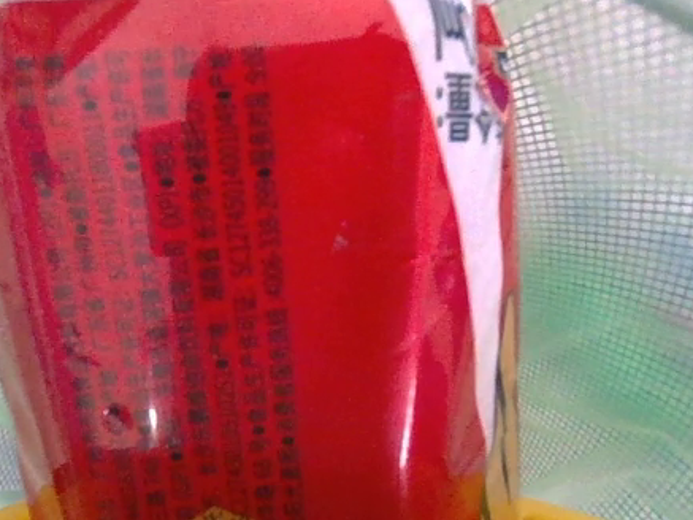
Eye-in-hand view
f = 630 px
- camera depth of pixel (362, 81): 5 centimetres.
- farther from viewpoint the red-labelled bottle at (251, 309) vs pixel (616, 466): Pixel (616, 466).
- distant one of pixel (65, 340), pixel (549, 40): Pixel (549, 40).
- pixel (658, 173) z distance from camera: 17 centimetres.
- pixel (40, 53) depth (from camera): 5 centimetres.
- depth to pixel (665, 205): 17 centimetres.
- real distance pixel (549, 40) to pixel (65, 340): 14 centimetres.
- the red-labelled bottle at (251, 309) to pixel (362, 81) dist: 2 centimetres.
